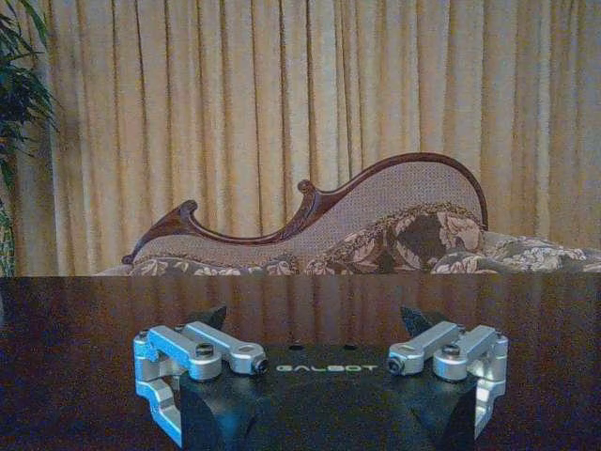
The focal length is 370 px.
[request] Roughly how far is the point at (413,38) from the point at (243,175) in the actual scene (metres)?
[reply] 1.26 meters
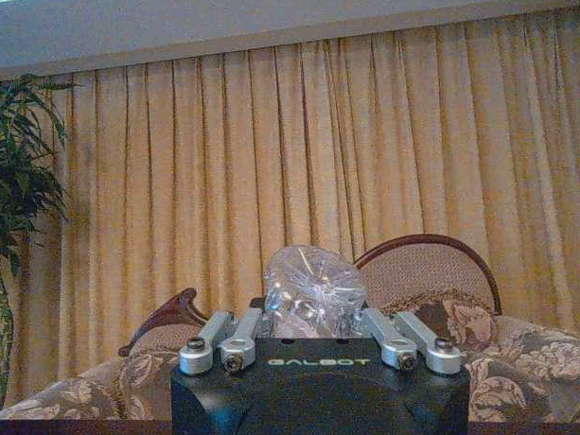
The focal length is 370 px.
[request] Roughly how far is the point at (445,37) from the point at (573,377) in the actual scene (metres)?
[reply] 2.04 meters
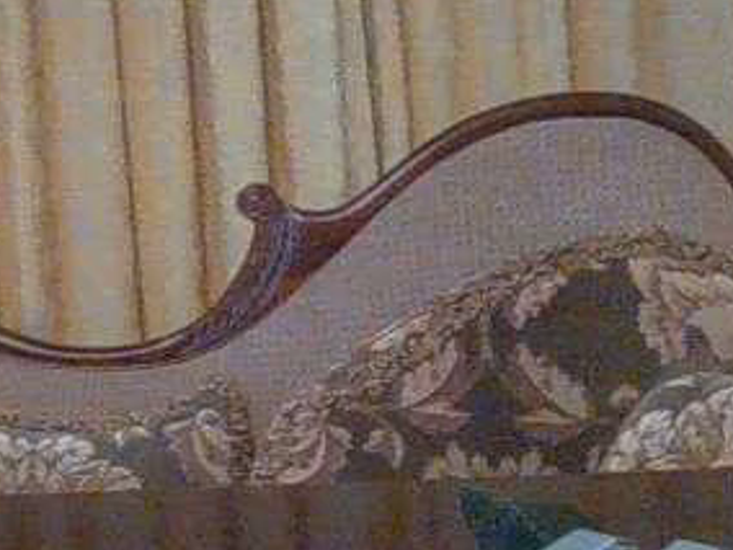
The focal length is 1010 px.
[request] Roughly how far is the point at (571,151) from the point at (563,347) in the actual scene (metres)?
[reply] 0.39 meters
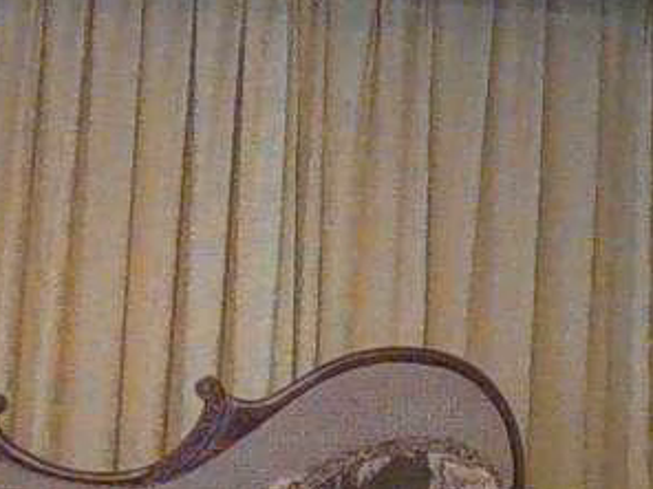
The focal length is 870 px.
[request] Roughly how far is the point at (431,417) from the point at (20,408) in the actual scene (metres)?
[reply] 1.30 meters
